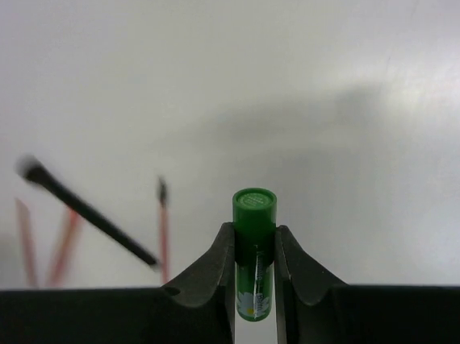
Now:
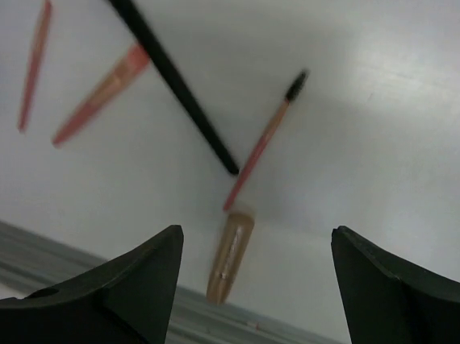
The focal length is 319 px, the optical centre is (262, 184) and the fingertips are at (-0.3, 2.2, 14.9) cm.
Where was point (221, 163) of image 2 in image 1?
[142, 261]
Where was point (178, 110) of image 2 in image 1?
[109, 238]
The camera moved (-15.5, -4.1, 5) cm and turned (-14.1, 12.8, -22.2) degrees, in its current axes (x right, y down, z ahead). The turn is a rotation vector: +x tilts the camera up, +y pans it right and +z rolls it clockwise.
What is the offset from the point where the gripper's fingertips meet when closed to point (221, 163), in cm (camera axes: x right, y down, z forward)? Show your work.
Same point in image 1: (142, 261)
Lens distortion: small
With the camera's turn undone = (142, 261) rotated by (14.1, -12.8, 22.2) degrees = (47, 116)
Disparity in x = 47 - 221 = -174 px
Pixels from centre = 47 - 262 = -215 px
Depth = (focal length * move right - pixels from centre * move ahead) / disparity = (319 * (-15.5) - (-215) * 5) / (-174) = (-4944.5 - (-1075)) / (-174) = -3869.5 / (-174) = 22.2 cm
Right of the camera = (x - centre x) * depth / focal length = (221 - 262) * 22.2 / 319 = -2.9 cm
Down from the camera = (y - centre y) * depth / focal length = (163 - 184) * 22.2 / 319 = -1.5 cm
From the fingertips = (right, down, depth) - fingertips = (-2.9, -1.5, 22.2) - (-0.3, 2.2, 14.9) = (-2.6, -3.7, 7.3) cm
Would closing now pinch that exact spot? no
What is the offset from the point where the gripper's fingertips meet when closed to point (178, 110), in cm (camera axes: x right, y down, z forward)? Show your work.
Same point in image 1: (109, 238)
Lens distortion: small
With the camera's turn undone = (109, 238) rotated by (14.1, -12.8, 22.2) degrees = (13, 75)
Disparity in x = 13 - 178 = -165 px
Pixels from centre = 13 - 262 = -249 px
Depth = (focal length * move right - pixels from centre * move ahead) / disparity = (319 * (-15.5) - (-249) * 5) / (-165) = (-4944.5 - (-1245)) / (-165) = -3699.5 / (-165) = 22.4 cm
Right of the camera = (x - centre x) * depth / focal length = (178 - 262) * 22.4 / 319 = -5.9 cm
Down from the camera = (y - centre y) * depth / focal length = (110 - 184) * 22.4 / 319 = -5.2 cm
From the fingertips = (right, down, depth) - fingertips = (-5.9, -5.2, 22.4) - (-0.3, 2.2, 14.9) = (-5.6, -7.4, 7.5) cm
Would closing now pinch that exact spot? no
